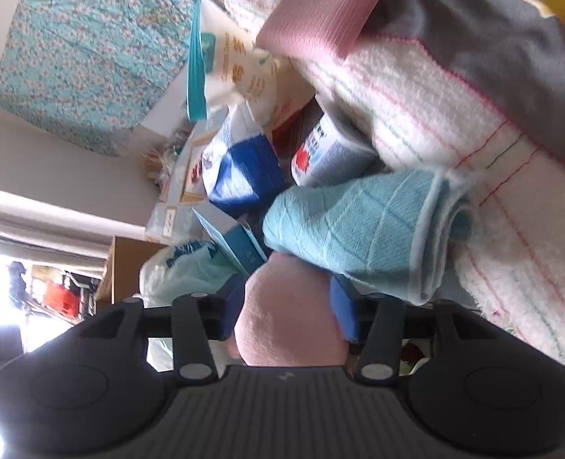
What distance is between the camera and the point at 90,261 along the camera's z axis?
1.723 m

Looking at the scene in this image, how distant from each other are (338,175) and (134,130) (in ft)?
6.497

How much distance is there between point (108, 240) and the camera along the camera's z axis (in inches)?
68.70

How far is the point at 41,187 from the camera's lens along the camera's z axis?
1427mm

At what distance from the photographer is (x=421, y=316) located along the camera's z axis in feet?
0.273

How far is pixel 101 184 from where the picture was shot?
175.0 centimetres

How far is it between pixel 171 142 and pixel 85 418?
204.3 centimetres

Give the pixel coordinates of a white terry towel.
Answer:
[468,130]

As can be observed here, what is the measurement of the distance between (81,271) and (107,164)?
76.5cm

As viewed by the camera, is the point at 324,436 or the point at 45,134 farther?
the point at 45,134

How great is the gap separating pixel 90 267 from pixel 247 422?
6.886 ft

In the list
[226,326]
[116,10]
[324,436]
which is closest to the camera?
[324,436]

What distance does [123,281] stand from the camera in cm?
44.2

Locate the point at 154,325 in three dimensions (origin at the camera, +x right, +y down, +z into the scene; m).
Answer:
(-0.039, 0.030, 0.085)

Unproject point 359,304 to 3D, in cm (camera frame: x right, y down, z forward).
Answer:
(2.5, 2.5, 9.6)

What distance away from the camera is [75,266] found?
166.0 cm

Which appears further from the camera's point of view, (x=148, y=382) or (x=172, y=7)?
(x=172, y=7)

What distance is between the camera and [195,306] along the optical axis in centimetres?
9.3
